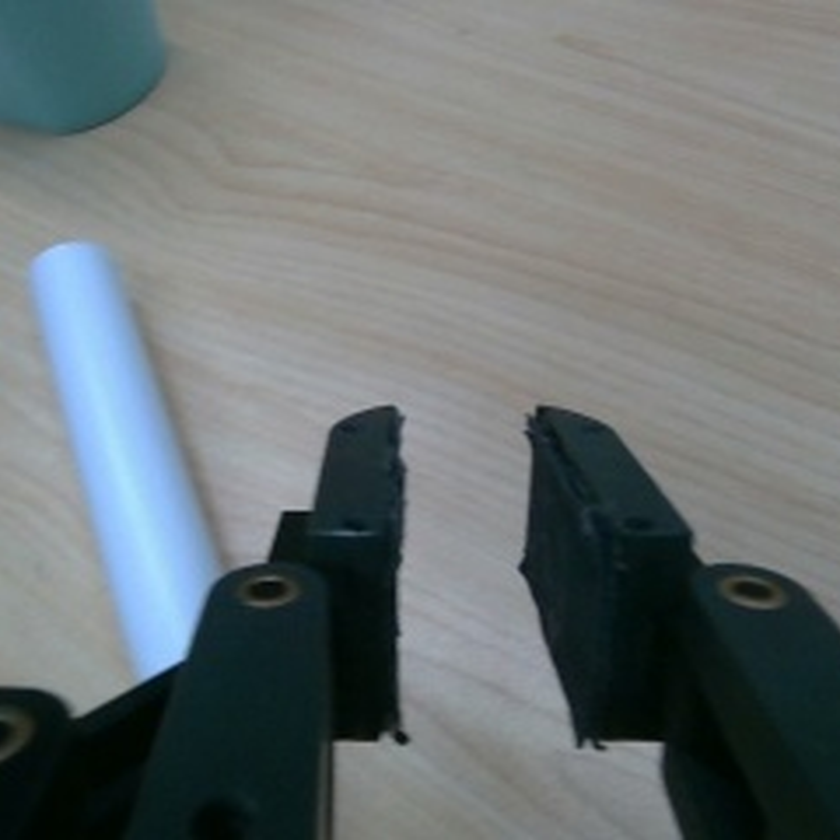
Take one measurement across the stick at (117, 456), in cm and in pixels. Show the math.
Actual size ≈ 2.4 cm
Edges: (79, 467), (180, 439)
Size in pixels = sqrt((180 - 79)^2 + (467 - 439)^2) = 105 px
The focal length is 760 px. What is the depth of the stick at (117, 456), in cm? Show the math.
Distance from the camera = focal length * actual size / size in pixels = 760 * 2.4 / 105 = 17.4 cm
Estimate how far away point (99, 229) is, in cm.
24.9
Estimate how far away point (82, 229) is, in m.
0.249
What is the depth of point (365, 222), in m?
0.240
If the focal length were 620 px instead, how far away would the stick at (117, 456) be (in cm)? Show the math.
Distance from the camera = focal length * actual size / size in pixels = 620 * 2.4 / 105 = 14.2 cm
